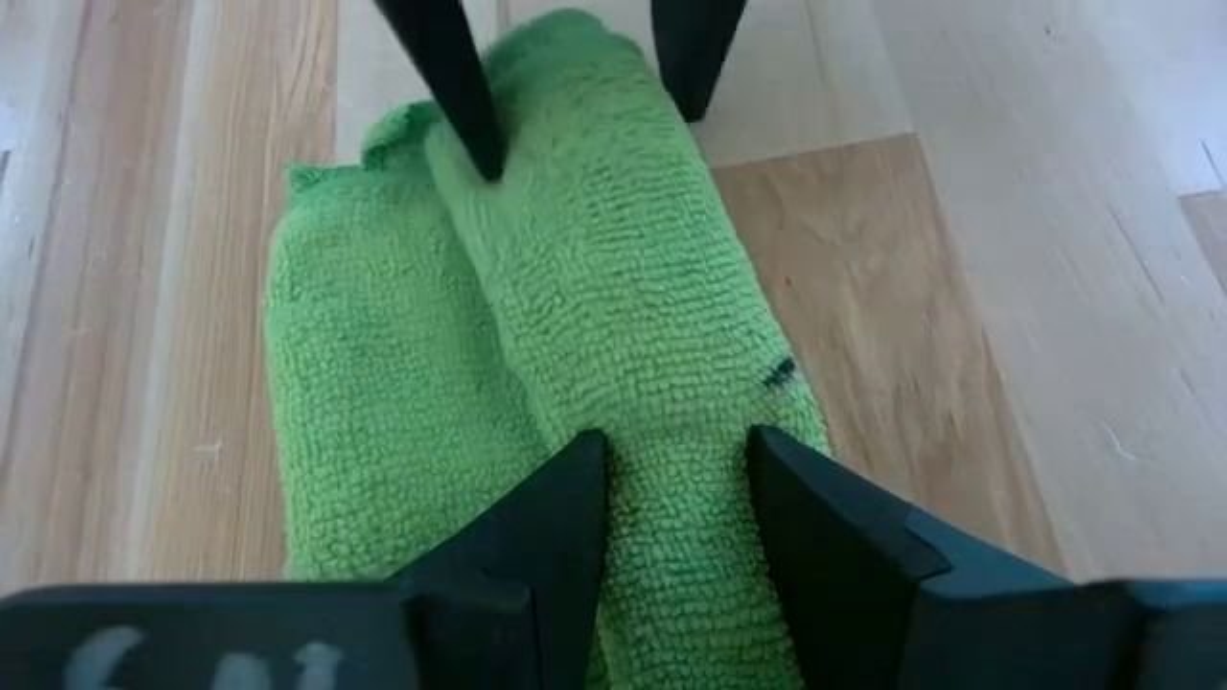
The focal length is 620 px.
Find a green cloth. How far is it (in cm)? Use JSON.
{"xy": [505, 315], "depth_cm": 11.4}
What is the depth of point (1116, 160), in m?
0.128
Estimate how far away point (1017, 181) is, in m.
0.130
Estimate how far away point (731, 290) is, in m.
0.109
